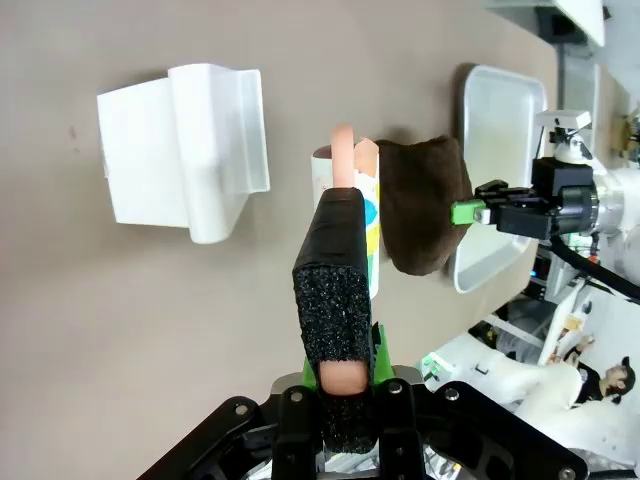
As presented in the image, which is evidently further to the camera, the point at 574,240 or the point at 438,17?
the point at 574,240

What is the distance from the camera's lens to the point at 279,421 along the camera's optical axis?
94 mm

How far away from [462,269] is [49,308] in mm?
594

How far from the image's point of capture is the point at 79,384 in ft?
0.90

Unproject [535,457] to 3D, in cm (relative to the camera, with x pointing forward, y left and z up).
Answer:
(7.2, -5.3, -5.1)

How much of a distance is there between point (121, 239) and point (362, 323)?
246 mm

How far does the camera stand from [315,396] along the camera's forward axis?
10.6 cm

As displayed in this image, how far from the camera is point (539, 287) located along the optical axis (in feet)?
5.84

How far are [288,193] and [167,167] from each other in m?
0.15

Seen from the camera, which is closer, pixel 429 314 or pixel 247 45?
pixel 247 45

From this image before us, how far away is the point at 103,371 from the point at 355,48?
1.339 feet

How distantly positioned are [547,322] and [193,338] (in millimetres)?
2290

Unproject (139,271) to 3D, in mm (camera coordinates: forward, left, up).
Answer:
(283, 162, -11)

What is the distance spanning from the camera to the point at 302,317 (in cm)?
9.9

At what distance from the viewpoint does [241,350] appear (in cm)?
37.7

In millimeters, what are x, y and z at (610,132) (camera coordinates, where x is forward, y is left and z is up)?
(1545, -1638, 729)

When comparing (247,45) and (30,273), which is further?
(247,45)

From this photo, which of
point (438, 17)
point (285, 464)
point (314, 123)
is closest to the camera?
point (285, 464)

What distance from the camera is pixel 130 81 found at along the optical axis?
226 mm

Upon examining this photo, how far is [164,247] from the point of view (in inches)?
11.44

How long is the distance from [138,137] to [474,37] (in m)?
0.48

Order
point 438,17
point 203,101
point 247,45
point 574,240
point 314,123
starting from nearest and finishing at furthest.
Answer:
1. point 203,101
2. point 247,45
3. point 314,123
4. point 438,17
5. point 574,240

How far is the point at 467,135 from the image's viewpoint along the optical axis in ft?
1.62
